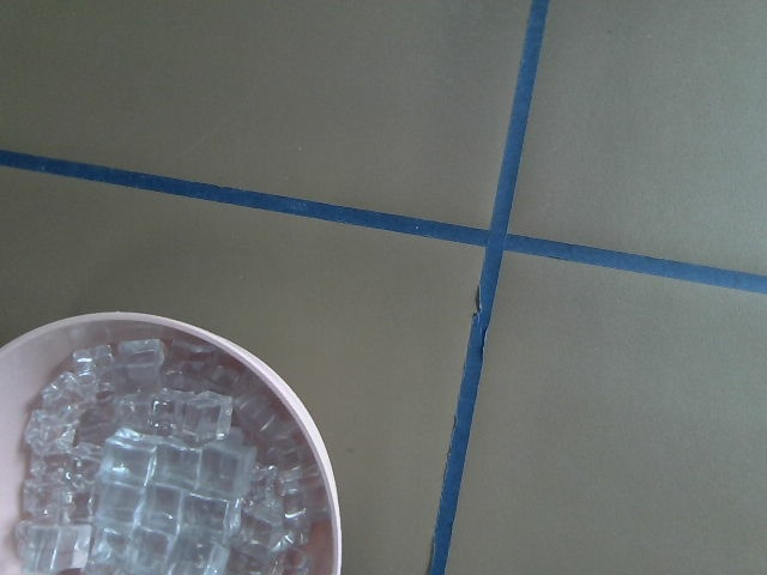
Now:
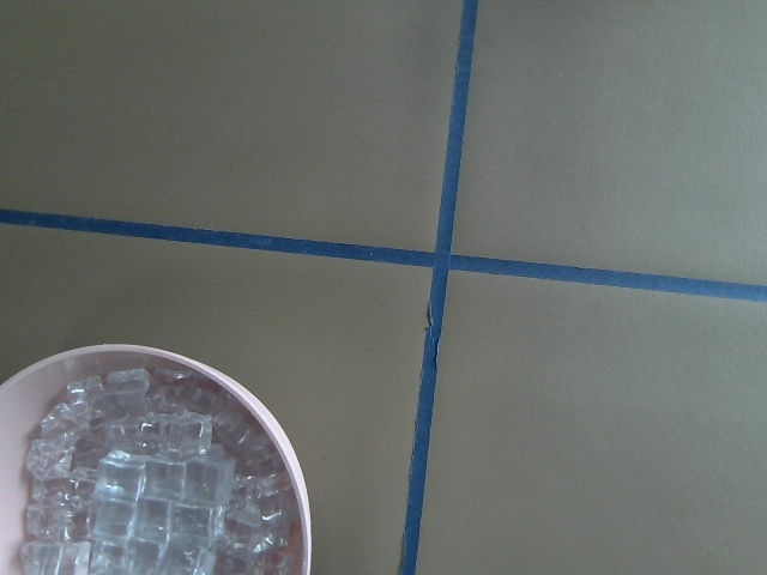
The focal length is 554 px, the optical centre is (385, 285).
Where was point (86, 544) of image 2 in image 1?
[87, 528]
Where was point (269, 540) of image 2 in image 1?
[288, 538]
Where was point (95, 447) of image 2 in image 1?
[101, 422]
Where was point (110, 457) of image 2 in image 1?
[118, 435]
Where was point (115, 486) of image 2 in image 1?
[122, 468]
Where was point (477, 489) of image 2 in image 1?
[518, 495]
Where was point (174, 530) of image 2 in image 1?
[185, 520]
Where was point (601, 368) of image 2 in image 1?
[667, 372]
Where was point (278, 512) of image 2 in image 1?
[302, 510]
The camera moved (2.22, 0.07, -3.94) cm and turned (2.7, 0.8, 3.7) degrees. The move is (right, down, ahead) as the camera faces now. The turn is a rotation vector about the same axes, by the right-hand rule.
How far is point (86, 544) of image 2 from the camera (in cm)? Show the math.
Same point in image 1: (87, 528)
Lens distortion: small
Without the rotation = (87, 528) rotated by (-2.7, -0.8, -3.7) degrees = (88, 582)
Shift in y = 582 − 544 = 38 px
Pixels from centre = 582 − 285 = 297 px
Depth = (focal length × move down − pixels from centre × move ahead) ÷ shift = (554 × 0.07 − 297 × (-3.94)) ÷ 38 = (38.78 − (-1170.18)) ÷ 38 = 1208.96 ÷ 38 = 31.8 cm
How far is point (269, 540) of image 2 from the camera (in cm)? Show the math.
Same point in image 1: (288, 538)
Lens distortion: small
Without the rotation = (288, 538) rotated by (-2.7, -0.8, -3.7) degrees = (295, 577)
Shift in y = 577 − 540 = 37 px
Pixels from centre = 577 − 285 = 292 px
Depth = (focal length × move down − pixels from centre × move ahead) ÷ shift = (554 × 0.07 − 292 × (-3.94)) ÷ 37 = (38.78 − (-1150.48)) ÷ 37 = 1189.26 ÷ 37 = 32.1 cm
